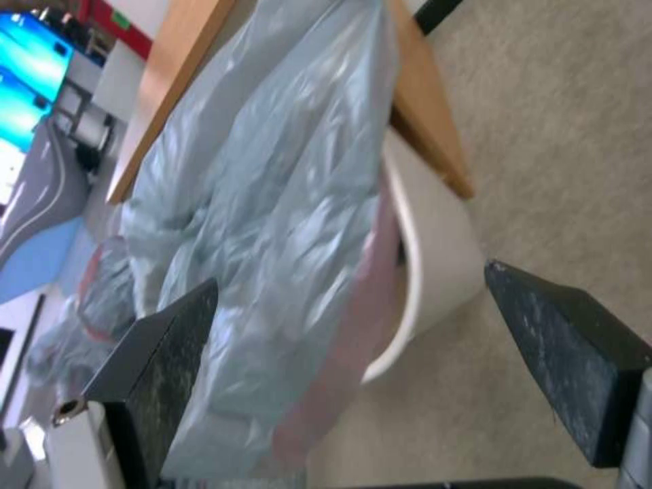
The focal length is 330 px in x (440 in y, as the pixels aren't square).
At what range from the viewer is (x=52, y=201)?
4048mm

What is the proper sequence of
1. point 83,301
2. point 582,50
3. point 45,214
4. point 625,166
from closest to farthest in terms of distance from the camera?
point 625,166, point 582,50, point 83,301, point 45,214

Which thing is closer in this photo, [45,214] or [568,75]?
[568,75]

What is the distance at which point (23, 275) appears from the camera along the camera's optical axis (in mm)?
3985

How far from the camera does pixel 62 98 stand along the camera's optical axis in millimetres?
4740

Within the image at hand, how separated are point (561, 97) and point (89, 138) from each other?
19.112 ft

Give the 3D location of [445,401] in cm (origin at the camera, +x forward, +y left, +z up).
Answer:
(49.9, -17.7, -17.6)

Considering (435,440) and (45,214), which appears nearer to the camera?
(435,440)

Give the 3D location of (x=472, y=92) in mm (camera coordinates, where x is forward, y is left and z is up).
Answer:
(629, -273, 217)

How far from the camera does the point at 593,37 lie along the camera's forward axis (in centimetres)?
50.3

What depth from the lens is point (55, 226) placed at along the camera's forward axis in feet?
13.586

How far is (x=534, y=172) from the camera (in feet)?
1.669

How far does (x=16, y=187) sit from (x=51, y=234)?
1.719 ft

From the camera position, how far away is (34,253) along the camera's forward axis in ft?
13.228

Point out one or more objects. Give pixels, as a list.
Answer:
- cream trash can (435, 258)
- garbage bag (272, 204)

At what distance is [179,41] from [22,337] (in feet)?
17.802

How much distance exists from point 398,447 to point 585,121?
0.459 meters

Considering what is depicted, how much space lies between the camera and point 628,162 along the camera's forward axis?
0.428 metres
